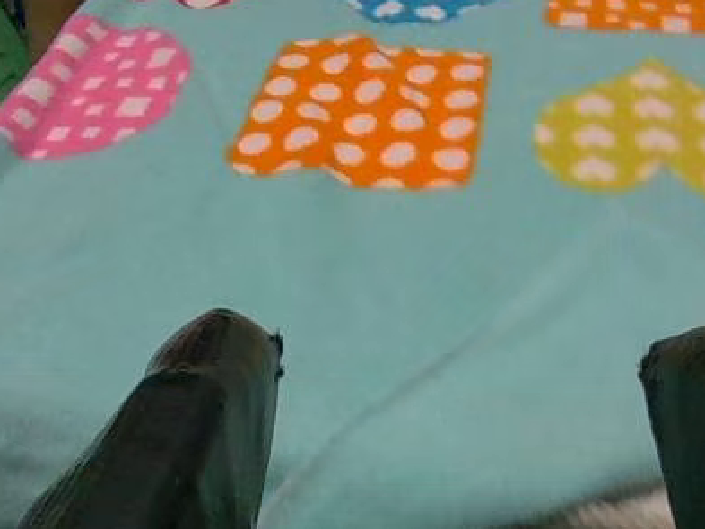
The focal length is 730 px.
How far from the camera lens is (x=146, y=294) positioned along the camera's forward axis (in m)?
0.322

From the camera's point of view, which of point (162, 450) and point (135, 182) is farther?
point (135, 182)

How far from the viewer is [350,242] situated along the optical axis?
0.333 m

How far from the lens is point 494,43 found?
0.450 metres

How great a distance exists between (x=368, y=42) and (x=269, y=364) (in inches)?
15.55

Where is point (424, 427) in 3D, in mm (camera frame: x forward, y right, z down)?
(256, 25, 58)

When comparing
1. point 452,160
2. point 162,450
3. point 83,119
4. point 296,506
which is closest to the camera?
point 162,450

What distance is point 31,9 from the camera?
3.140ft

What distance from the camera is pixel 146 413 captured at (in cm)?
7.2

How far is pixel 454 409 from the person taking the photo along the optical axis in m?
0.259

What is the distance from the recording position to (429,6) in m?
0.494

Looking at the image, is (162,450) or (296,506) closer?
(162,450)

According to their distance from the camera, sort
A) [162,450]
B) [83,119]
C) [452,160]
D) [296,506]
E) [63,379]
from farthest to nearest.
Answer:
[83,119] → [452,160] → [63,379] → [296,506] → [162,450]

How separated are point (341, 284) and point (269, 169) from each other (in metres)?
0.093

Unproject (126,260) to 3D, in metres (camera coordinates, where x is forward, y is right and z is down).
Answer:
(0.339, -0.101, -0.001)

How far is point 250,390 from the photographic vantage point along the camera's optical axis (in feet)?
0.278

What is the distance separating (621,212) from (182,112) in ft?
0.807

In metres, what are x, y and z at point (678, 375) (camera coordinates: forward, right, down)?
(0.089, 0.041, 0.014)

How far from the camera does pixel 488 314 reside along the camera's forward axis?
29.1cm

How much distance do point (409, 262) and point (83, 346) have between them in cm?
13.9

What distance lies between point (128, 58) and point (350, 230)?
22.6cm

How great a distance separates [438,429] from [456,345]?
39 mm

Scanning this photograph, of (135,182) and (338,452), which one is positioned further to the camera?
(135,182)
